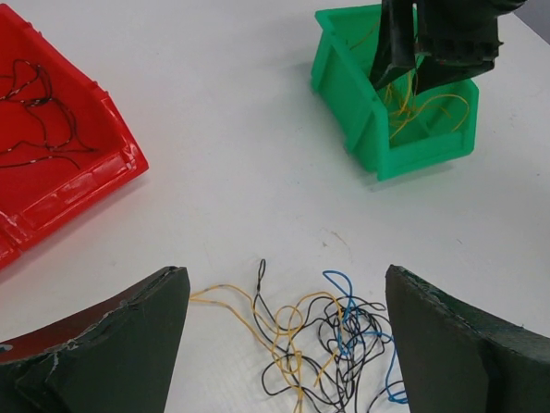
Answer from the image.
left or right from the gripper to the green plastic bin at x=427, y=143: Right
forward gap from the jaw tips along the tool axis to the R-hand red bin at x=6, y=215: 105mm
the R-hand red bin at x=6, y=215 left-right offset relative to the gripper: 202mm to the left
